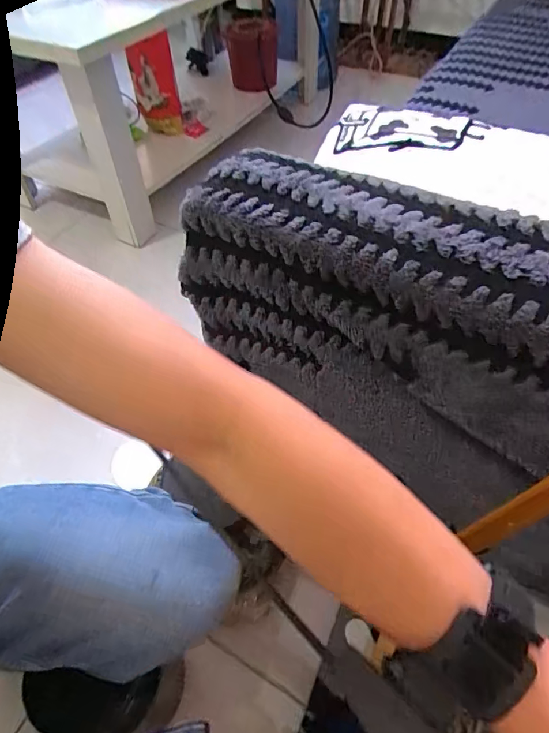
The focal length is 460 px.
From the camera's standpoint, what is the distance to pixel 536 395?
0.383 meters

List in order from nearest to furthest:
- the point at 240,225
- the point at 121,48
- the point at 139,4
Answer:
the point at 240,225 → the point at 139,4 → the point at 121,48

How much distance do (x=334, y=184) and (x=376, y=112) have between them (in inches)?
12.69

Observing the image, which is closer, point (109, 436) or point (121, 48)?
point (109, 436)

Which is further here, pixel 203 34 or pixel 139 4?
pixel 203 34

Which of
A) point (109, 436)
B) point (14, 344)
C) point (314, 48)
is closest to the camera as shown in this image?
point (14, 344)

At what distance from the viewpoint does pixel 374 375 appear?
1.560 feet

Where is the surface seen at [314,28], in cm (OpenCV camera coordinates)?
(13.6, -116.3, 159.0)

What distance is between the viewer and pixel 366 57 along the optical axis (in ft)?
7.612

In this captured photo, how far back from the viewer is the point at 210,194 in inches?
17.97

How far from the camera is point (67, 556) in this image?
38.4 centimetres

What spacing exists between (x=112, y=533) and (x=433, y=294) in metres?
0.335

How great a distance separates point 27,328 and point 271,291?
0.904ft

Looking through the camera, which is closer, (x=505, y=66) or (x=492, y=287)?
(x=492, y=287)

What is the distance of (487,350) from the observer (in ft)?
1.243

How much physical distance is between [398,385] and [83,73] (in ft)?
3.184

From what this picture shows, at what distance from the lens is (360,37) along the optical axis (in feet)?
7.326

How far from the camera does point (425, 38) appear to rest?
2182 mm

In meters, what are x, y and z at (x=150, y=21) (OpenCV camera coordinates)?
(-0.345, -0.959, 1.282)

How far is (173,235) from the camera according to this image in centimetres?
140.1

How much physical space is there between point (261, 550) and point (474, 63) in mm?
1070

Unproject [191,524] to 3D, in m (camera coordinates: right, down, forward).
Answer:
(-0.073, 0.140, 0.408)

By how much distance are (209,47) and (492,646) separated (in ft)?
7.490
